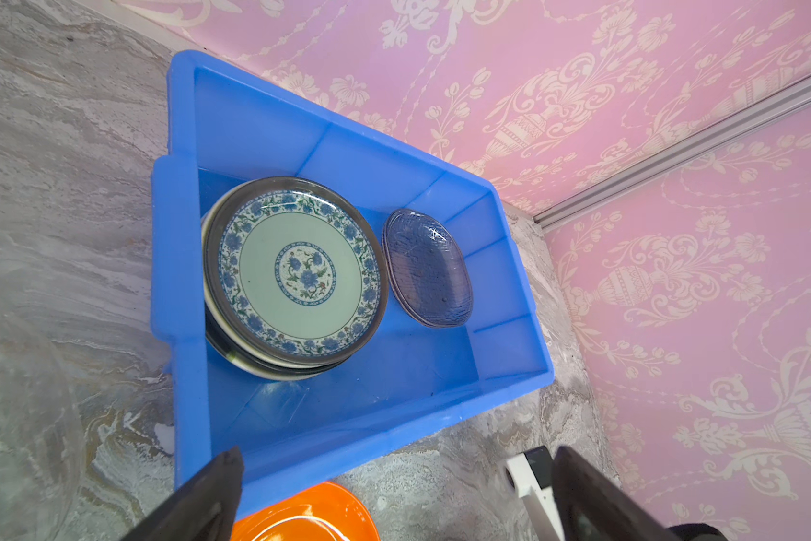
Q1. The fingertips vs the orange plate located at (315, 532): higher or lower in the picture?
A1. higher

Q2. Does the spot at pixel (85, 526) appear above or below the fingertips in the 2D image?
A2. below

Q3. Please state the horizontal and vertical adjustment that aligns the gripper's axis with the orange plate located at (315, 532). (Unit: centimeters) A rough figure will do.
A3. left by 6, then down by 18

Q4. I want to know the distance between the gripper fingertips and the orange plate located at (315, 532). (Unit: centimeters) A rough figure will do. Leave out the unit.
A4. 20

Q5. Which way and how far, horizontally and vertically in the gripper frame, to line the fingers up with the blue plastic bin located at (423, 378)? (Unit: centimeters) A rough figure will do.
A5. right by 3, then down by 16

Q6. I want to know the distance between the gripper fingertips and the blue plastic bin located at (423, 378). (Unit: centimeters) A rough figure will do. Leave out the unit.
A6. 27

